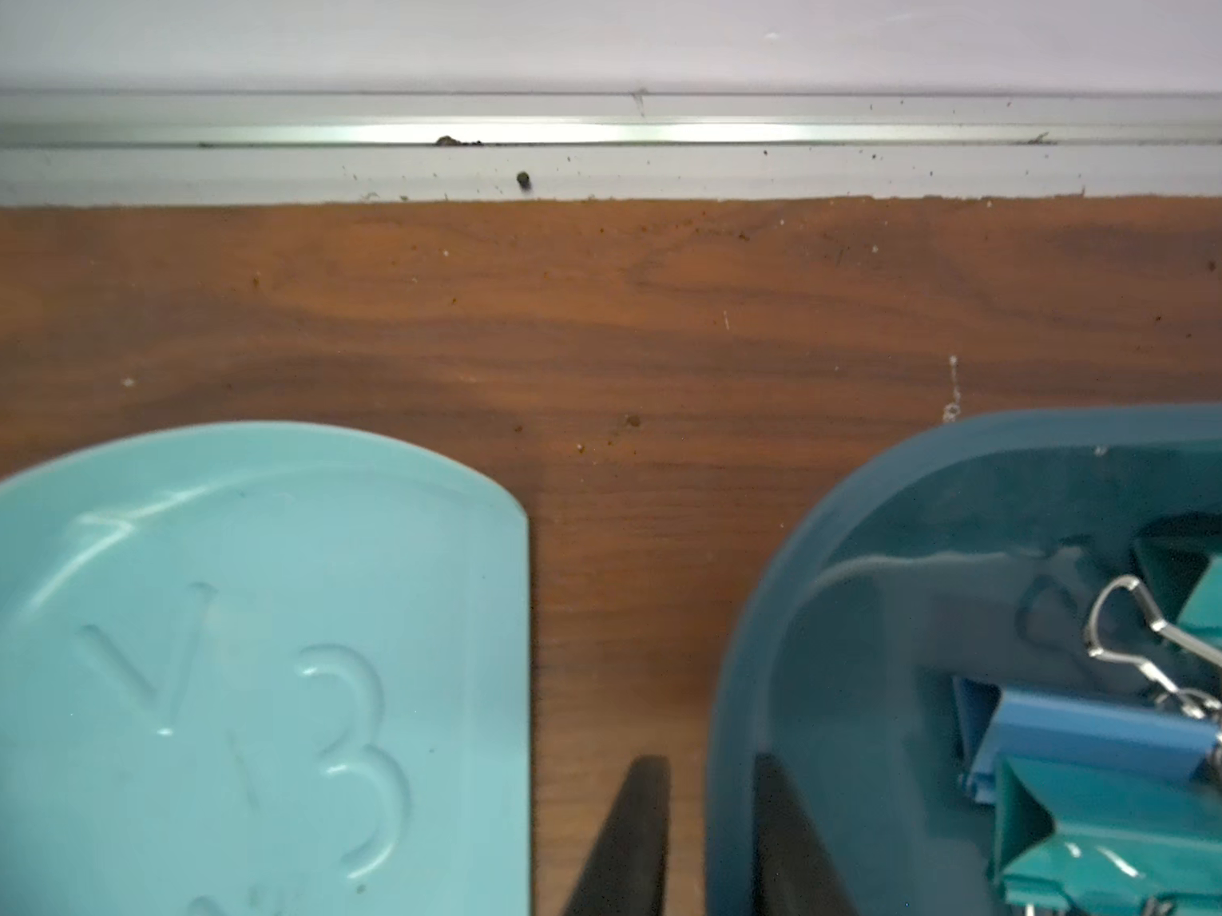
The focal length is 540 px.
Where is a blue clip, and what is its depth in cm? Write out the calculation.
Pixel: (1015, 723)
Endpoints: (960, 738), (1191, 775)
Apparent size = √((1191 − 960)² + (775 − 738)²) = 234 px
Real size ≈ 5.2 cm
Depth = focal length × real size ÷ apparent size = 540 × 5.2 ÷ 234 = 12.0 cm
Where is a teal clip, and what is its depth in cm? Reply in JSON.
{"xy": [1111, 840], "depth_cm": 11.0}
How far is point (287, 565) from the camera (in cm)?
12.5
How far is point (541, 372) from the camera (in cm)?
14.9
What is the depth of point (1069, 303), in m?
0.169
